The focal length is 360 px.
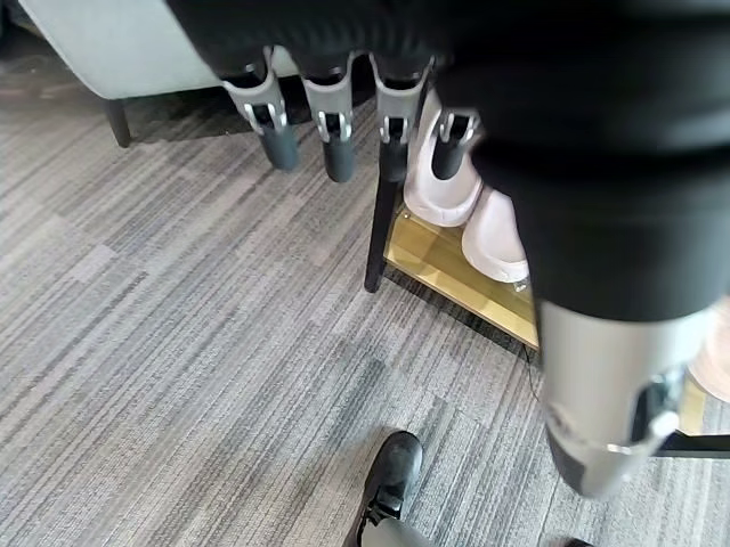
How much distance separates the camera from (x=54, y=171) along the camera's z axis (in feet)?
2.31

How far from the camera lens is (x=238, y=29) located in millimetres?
68

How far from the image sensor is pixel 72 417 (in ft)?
1.72

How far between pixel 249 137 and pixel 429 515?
0.82m

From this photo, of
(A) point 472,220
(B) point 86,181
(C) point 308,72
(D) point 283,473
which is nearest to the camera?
(C) point 308,72

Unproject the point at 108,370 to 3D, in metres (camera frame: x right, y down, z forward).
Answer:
(-0.414, 0.119, 0.559)

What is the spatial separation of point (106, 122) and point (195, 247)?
396 millimetres

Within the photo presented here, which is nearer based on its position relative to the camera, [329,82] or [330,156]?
[329,82]

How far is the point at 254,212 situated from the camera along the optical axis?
71.8 cm

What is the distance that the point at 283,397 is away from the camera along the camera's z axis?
578 mm

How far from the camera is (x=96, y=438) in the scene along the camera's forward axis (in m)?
0.52

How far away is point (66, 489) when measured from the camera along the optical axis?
491 mm

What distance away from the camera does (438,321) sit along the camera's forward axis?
66.6 centimetres

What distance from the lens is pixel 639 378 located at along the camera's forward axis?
0.211 feet

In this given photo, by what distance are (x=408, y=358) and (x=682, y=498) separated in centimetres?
52.8

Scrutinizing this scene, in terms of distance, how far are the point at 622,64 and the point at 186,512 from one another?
637 mm

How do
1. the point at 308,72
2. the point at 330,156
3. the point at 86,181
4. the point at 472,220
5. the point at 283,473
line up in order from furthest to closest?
the point at 86,181
the point at 283,473
the point at 472,220
the point at 330,156
the point at 308,72

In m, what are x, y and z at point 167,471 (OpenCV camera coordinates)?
(-0.298, 0.255, 0.517)

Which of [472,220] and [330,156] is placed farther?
[472,220]

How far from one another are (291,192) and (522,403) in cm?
60.7

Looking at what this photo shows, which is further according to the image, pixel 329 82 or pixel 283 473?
pixel 283 473

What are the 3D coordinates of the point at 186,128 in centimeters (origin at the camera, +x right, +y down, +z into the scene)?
(-41.6, -37.1, 79.5)
